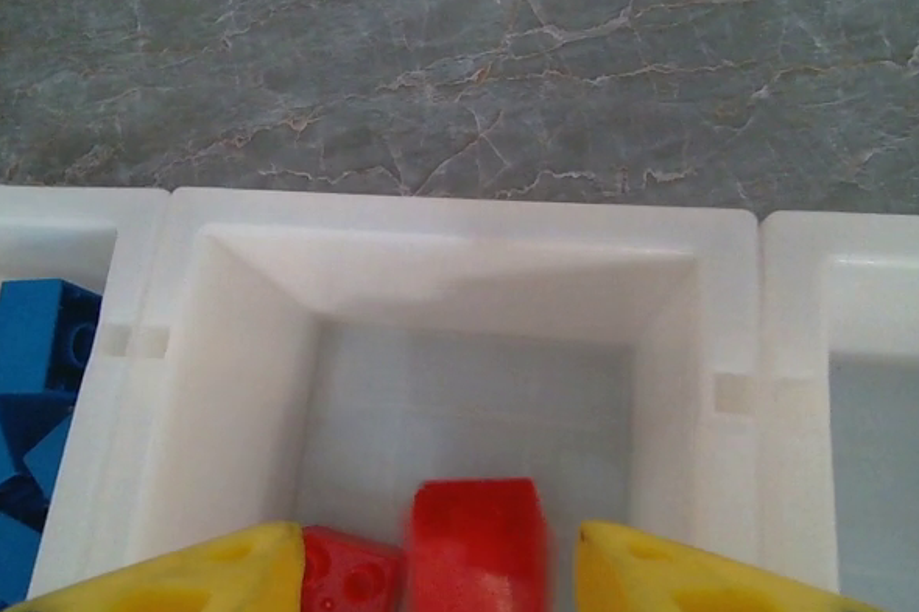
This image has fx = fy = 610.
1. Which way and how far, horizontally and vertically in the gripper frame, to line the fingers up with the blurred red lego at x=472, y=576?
right: 0.008 meters, down: 0.040 meters
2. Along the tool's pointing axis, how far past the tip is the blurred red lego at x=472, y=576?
about 0.030 meters
